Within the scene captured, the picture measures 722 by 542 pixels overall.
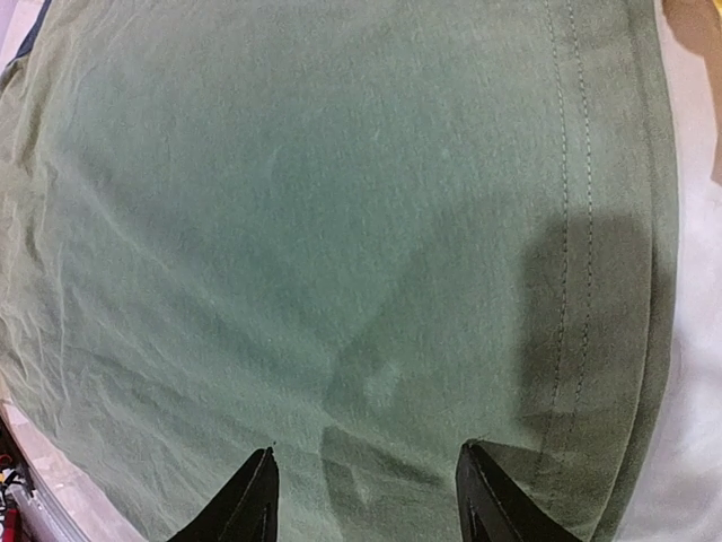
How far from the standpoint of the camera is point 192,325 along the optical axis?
14.2 cm

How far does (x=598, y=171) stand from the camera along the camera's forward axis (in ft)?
0.262

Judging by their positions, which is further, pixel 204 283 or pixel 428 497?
pixel 204 283

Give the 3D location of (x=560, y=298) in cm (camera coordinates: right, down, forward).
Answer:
(4.9, 0.7, 8.6)

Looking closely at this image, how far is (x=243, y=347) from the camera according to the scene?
13.0 centimetres

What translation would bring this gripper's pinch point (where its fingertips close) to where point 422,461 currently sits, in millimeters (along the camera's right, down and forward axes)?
(16, 4, 11)

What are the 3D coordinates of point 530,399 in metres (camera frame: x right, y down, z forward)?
(0.044, 0.034, 0.090)

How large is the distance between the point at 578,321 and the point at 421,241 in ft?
0.150

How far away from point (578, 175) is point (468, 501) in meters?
0.085

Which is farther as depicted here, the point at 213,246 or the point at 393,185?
the point at 213,246

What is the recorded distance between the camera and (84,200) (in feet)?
0.600

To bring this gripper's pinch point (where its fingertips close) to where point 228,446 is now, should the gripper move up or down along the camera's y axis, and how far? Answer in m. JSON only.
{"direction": "down", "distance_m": 0.019}

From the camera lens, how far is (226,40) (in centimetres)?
12.8

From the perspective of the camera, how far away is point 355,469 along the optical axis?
11.4cm

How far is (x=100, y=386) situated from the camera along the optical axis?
0.186m

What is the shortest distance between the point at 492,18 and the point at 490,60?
0.046 ft

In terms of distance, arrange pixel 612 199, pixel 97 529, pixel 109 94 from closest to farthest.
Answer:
1. pixel 612 199
2. pixel 109 94
3. pixel 97 529

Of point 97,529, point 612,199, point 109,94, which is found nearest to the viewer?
point 612,199

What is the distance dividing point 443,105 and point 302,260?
61 mm

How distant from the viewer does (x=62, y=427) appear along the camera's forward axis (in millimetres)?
234

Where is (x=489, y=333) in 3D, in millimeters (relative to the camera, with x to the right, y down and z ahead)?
(32, 16, 95)

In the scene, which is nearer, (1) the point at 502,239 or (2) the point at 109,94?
(1) the point at 502,239

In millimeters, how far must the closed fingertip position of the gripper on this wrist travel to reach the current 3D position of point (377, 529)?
41

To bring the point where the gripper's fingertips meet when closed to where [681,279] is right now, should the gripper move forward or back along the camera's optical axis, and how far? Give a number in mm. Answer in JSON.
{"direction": "back", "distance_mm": 21}

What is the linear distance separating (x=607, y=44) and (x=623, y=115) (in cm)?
2.1

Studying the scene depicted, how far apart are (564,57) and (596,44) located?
0.010m

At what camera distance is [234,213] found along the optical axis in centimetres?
12.8
